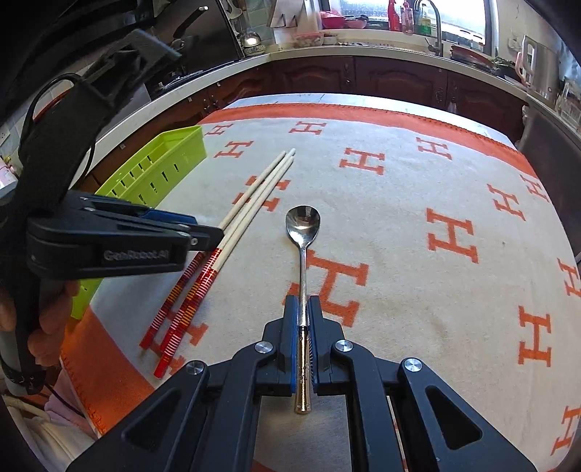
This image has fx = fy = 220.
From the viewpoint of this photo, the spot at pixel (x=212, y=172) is 25 centimetres away.
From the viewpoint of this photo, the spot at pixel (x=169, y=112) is 42 centimetres away.
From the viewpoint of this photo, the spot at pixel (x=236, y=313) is 14 centimetres away.
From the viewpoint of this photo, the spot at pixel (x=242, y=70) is 58 centimetres away.
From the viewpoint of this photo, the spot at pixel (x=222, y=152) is 28 centimetres away.
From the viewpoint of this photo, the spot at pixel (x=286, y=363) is 7 centimetres away.
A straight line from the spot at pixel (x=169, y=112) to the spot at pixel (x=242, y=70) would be 35 centimetres long.
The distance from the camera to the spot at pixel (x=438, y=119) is 29 centimetres.
